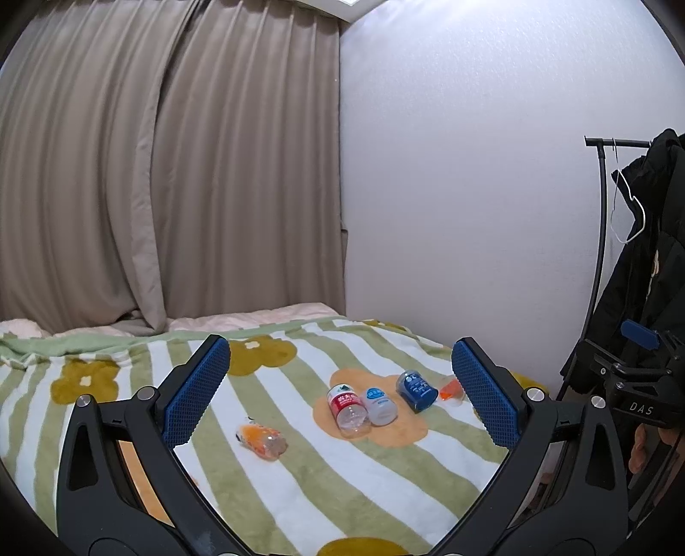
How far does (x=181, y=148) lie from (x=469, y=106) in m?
1.15

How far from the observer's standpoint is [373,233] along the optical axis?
3.608ft

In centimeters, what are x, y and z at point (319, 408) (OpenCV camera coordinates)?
(-5.5, 31.9, 54.2)

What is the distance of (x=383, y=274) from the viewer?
1073 millimetres

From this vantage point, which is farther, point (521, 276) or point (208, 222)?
point (208, 222)

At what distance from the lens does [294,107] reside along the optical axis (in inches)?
44.23

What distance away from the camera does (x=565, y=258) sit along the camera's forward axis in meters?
0.50

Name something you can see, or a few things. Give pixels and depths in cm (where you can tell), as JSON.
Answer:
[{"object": "orange-labelled cup", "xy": [261, 440], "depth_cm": 37.7}, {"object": "dark blue cup", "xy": [416, 391], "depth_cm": 50.8}, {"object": "red-labelled cup", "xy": [348, 409], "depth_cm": 45.7}, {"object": "frosted white cup", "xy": [379, 406], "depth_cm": 48.1}, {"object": "small orange-and-clear cup", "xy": [451, 389]}, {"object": "striped floral blanket", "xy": [299, 483], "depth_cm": 32.0}]

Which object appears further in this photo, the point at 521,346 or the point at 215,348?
the point at 521,346

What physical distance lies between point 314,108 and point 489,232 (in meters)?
1.02

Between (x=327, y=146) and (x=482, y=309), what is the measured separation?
99.8 centimetres

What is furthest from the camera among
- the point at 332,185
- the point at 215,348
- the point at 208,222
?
the point at 332,185

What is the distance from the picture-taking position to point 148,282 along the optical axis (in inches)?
26.51

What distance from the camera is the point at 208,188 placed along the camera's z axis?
1.01 metres

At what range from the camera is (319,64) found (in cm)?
113.1

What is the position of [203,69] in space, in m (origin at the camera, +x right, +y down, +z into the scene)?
(-0.707, -1.007, 0.907)

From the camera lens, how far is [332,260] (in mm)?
1259

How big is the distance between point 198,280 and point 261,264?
289 millimetres
